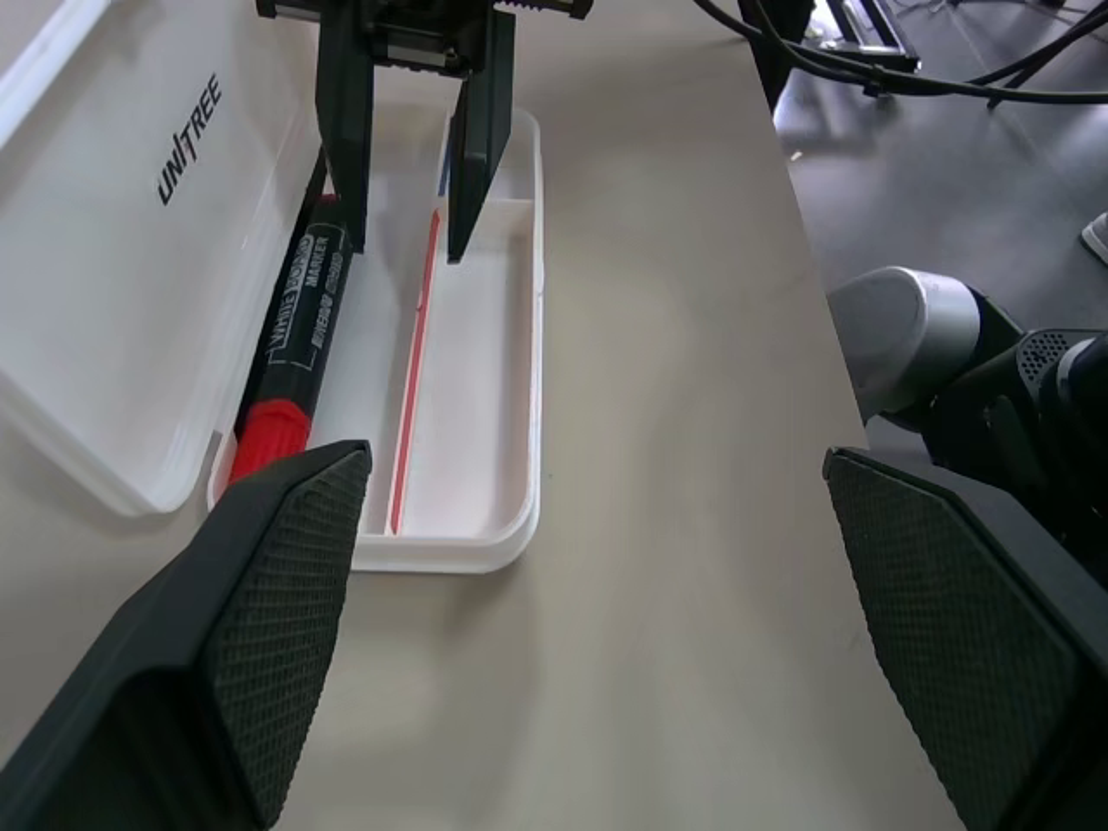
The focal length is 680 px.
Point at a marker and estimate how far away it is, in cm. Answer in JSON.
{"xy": [295, 347], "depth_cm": 20.1}
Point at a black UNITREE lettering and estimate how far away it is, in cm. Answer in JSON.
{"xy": [186, 139], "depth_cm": 18.7}
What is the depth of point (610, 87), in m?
0.322
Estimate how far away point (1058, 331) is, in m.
0.349
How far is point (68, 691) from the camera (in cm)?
5.5
